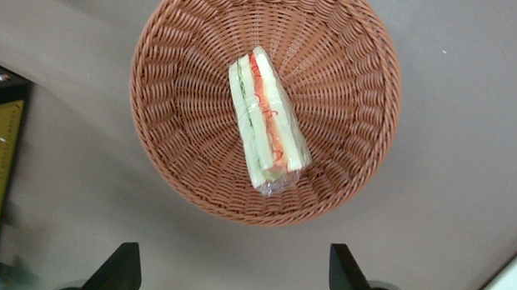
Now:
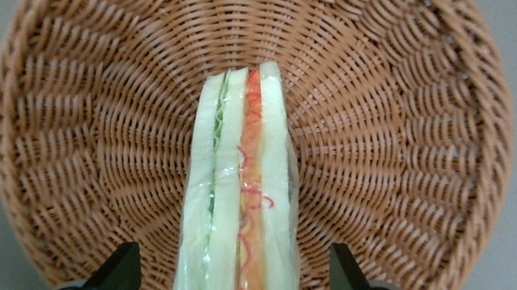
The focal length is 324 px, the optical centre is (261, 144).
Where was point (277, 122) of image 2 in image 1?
[269, 75]
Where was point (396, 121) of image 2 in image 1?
[340, 51]
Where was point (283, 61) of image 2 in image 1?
[265, 42]
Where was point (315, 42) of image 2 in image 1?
[279, 25]
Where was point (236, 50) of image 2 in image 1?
[238, 45]
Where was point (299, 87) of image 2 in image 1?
[279, 53]
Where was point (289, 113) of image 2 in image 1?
[279, 69]
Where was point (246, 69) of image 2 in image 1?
[247, 54]
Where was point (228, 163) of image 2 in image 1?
[252, 103]
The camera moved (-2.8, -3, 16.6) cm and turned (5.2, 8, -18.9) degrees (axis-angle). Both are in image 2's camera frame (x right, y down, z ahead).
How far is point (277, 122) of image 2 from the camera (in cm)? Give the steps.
In image 1: (269, 75)
Lens distortion: small
Corrected for the turn = (269, 75) rotated by (-5.2, -8, 18.9) degrees = (242, 104)
Parallax in x = 242 - 277 = -35 px
Pixels from centre = 242 - 261 = -19 px
Depth = (focal length * move right - pixels from centre * move ahead) / parallax = (324 * (-2.8) - (-19) * 16.6) / (-35) = (-907.2 - (-315.4)) / (-35) = -591.8 / (-35) = 16.9 cm
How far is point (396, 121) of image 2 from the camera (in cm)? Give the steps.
In image 1: (340, 51)
Lens distortion: small
Corrected for the turn = (340, 51) rotated by (-5.2, -8, 18.9) degrees = (313, 106)
Parallax in x = 313 - 396 = -83 px
Pixels from centre = 313 - 261 = 52 px
Depth = (focal length * move right - pixels from centre * move ahead) / parallax = (324 * (-2.8) - 52 * 16.6) / (-83) = (-907.2 - 863.2) / (-83) = -1770.4 / (-83) = 21.3 cm
